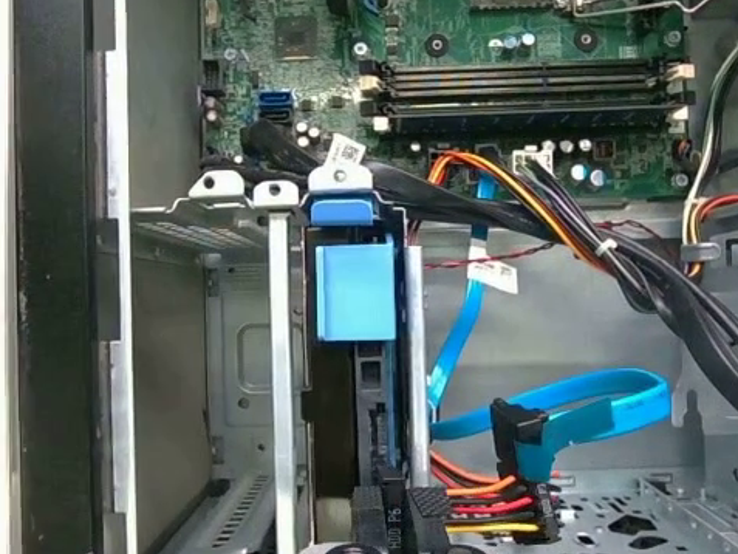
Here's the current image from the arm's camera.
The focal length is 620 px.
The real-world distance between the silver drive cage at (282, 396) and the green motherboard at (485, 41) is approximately 8.8 inches.
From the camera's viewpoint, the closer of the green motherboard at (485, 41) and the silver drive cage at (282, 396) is the silver drive cage.
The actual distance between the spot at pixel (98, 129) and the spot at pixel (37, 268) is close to 1.5 inches.
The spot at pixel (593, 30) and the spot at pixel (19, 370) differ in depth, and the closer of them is the spot at pixel (19, 370).
